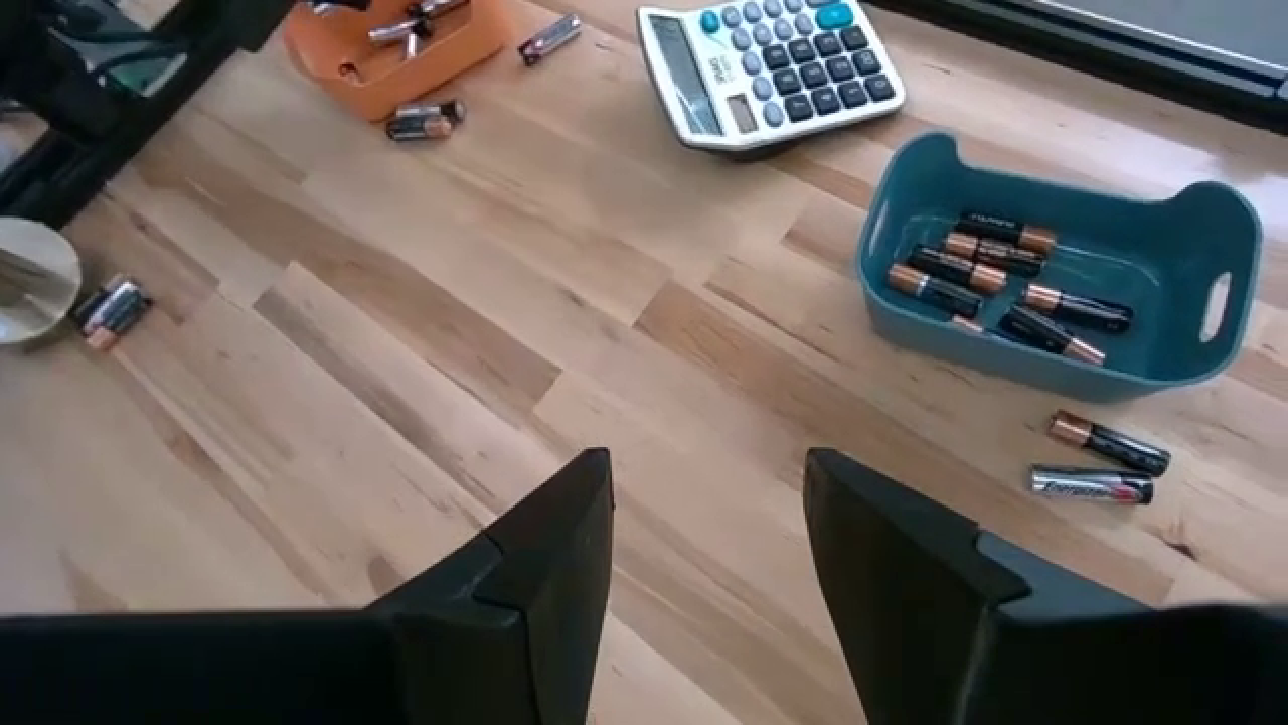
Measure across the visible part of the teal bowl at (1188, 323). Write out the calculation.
Actual span ~ 10.2 cm
Edge pixels: (1035, 385), (1071, 185)
Span in pixels = sqrt((1071 - 1035)**2 + (385 - 185)**2) = 203 px
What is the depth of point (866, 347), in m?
0.356
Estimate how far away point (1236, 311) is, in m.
0.269
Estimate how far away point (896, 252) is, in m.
0.362
